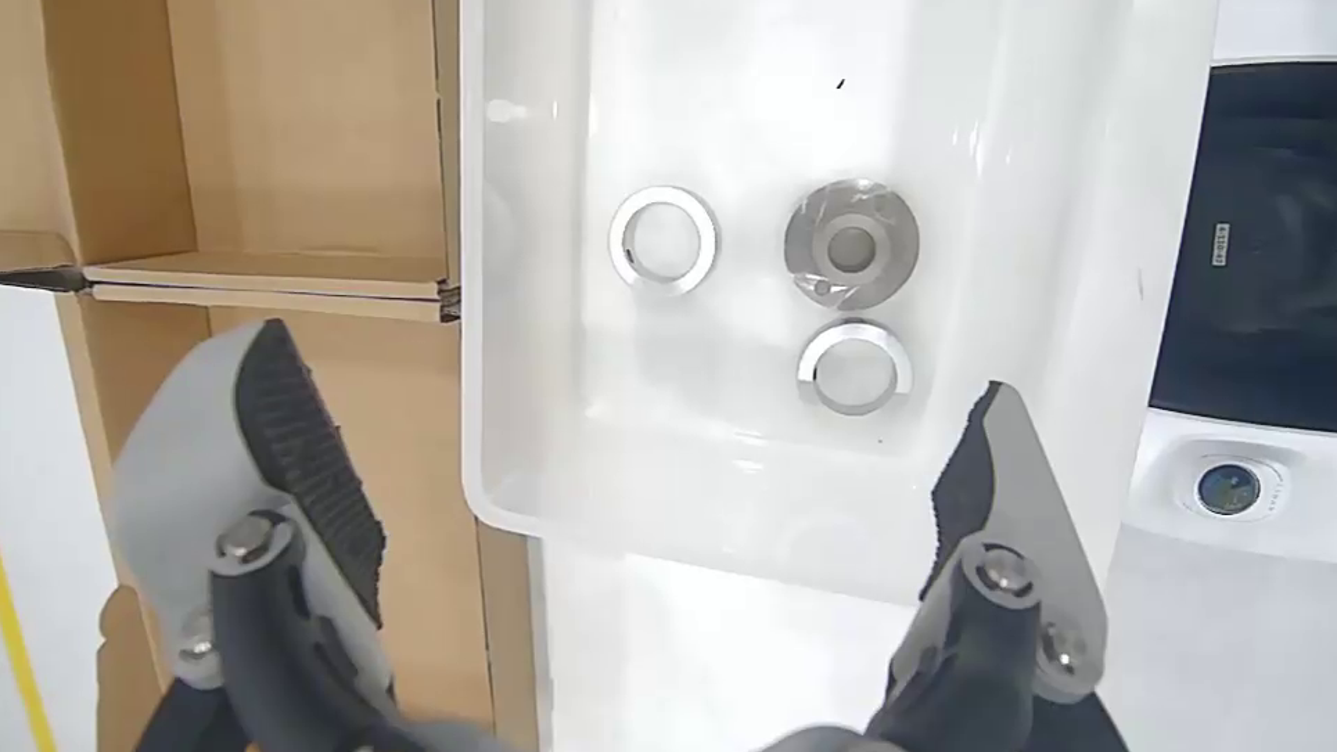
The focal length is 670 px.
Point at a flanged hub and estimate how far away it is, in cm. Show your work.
Pixel: (852, 245)
Edge pixels: (783, 246), (919, 246)
Size in the image = 919 - 783 = 136 px
Physical size ≈ 5.6 cm
Depth = focal length * physical size / size in the image = 670 * 5.6 / 136 = 27.6 cm
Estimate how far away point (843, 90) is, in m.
0.278
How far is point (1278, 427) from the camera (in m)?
0.552
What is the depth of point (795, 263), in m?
0.290
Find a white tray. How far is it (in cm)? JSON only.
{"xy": [493, 28], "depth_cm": 22.5}
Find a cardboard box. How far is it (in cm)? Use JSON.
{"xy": [50, 28], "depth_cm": 30.1}
